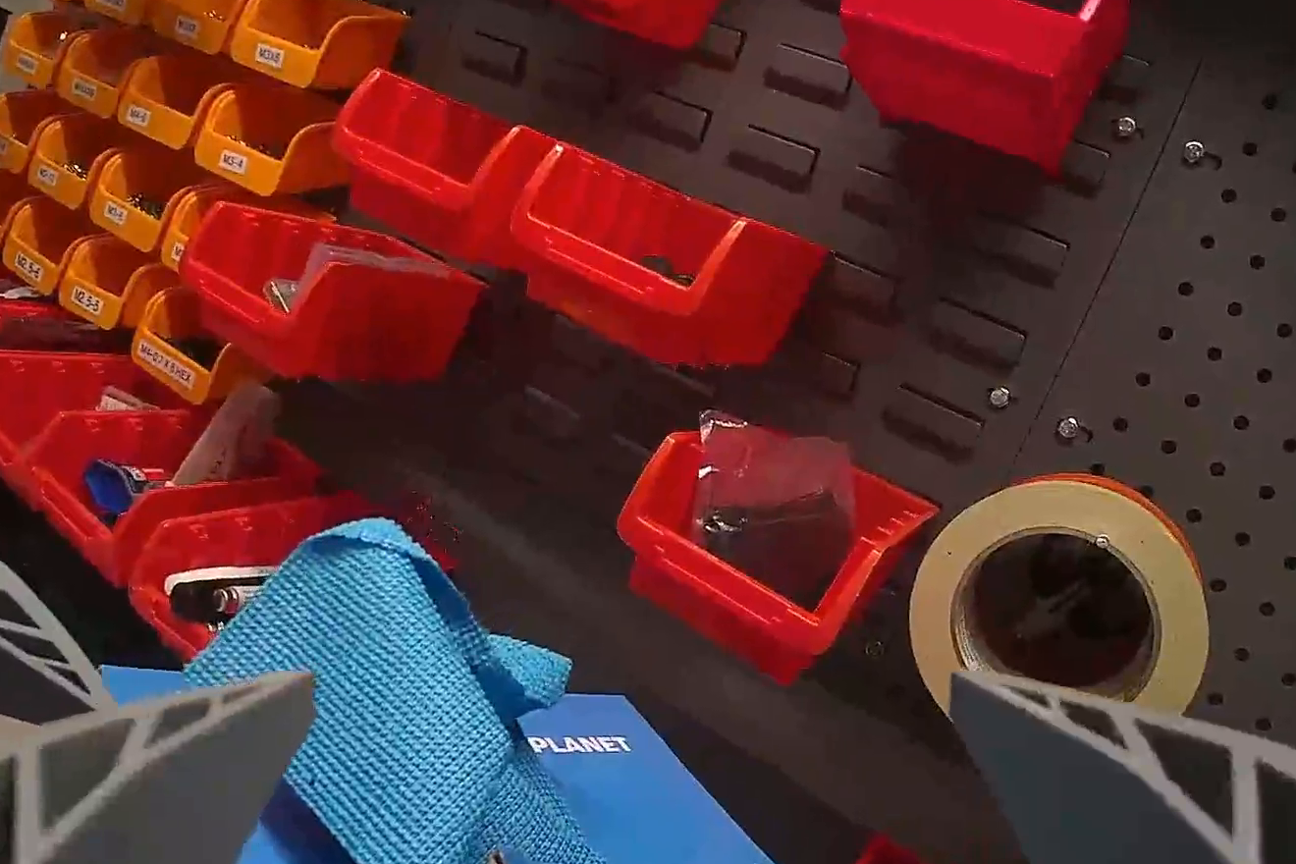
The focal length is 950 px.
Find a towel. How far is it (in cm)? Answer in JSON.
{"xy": [387, 739], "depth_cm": 19.7}
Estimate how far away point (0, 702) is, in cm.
17.9
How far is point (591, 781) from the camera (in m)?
0.284
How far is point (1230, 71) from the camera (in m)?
0.444
